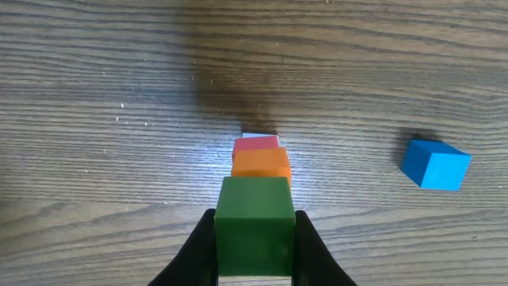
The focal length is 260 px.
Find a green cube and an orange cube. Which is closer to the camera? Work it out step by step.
Green cube: pixel (255, 214), depth ~ 8.7 cm
Orange cube: pixel (258, 162), depth ~ 12.5 cm
Comparison: 8.7 < 12.5
Closer to the camera: green cube
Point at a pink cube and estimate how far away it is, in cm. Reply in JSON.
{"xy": [267, 142], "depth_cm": 15.3}
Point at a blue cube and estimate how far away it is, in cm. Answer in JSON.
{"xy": [436, 163], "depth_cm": 16.7}
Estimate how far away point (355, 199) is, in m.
0.206
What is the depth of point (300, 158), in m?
0.194
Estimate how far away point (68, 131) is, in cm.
18.9
